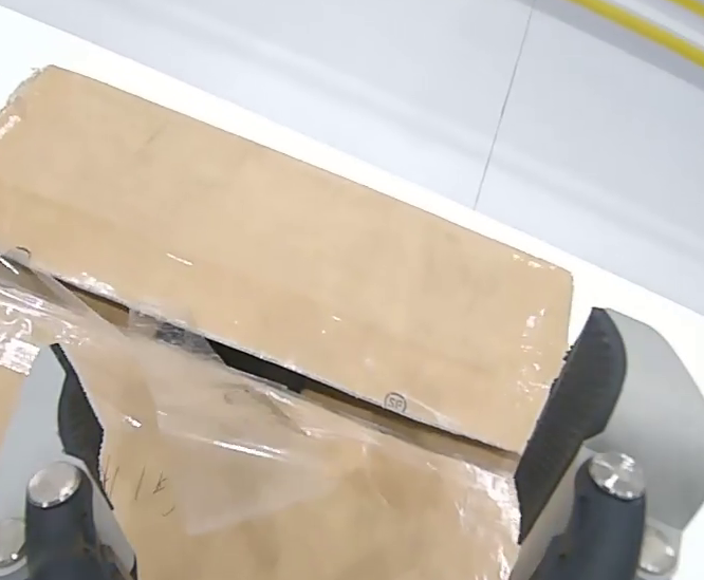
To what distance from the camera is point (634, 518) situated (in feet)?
0.235

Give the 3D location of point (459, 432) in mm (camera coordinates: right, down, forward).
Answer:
(45, 66, 223)

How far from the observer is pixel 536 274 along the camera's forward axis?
281 millimetres

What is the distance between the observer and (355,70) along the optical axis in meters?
1.373

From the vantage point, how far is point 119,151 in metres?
0.257

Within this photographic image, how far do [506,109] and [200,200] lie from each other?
1.350 meters

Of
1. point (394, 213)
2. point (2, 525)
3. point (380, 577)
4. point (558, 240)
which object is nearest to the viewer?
point (2, 525)

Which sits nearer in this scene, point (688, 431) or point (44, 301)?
point (688, 431)

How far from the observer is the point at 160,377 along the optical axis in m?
0.214

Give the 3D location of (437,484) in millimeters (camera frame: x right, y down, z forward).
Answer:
(35, 86, 218)

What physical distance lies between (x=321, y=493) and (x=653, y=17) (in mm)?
2184

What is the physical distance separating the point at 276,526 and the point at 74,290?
13.2cm

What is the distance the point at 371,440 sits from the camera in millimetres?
220

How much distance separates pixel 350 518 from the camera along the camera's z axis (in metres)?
0.207

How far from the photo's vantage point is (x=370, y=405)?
8.85 inches

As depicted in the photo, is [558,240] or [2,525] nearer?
[2,525]

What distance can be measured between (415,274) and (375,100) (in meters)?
1.172

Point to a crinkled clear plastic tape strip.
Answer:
(209,422)
